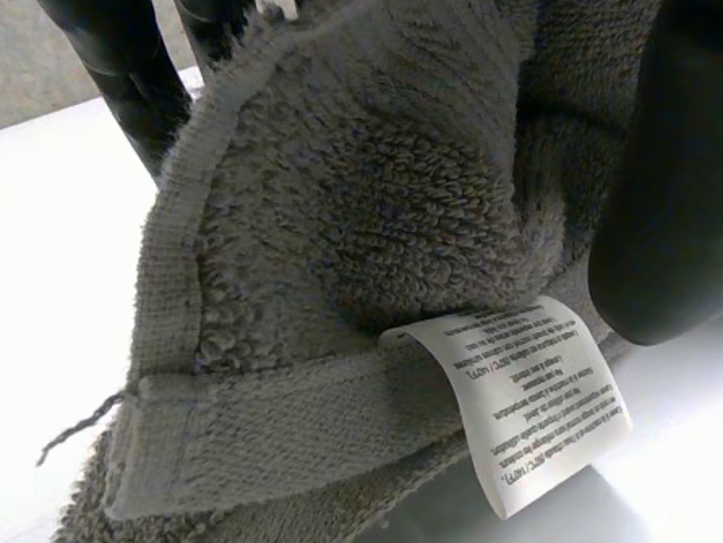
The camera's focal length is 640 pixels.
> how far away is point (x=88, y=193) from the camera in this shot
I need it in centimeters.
In this image, the depth of point (x=88, y=193) is roughly 46.1 centimeters.
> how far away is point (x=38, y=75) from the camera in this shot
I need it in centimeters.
In this image, the depth of point (x=38, y=75) is roughly 62.1 centimeters.
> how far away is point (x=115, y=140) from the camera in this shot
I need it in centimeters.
In this image, the depth of point (x=115, y=140) is roughly 53.8 centimeters.
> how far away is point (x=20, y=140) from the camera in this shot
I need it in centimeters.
In this image, the depth of point (x=20, y=140) is roughly 58.8 centimeters.
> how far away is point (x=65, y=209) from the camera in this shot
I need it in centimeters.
In this image, the depth of point (x=65, y=209) is roughly 44.6 centimeters.
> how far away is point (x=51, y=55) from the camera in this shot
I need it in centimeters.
In this image, the depth of point (x=51, y=55) is roughly 61.7 centimeters.
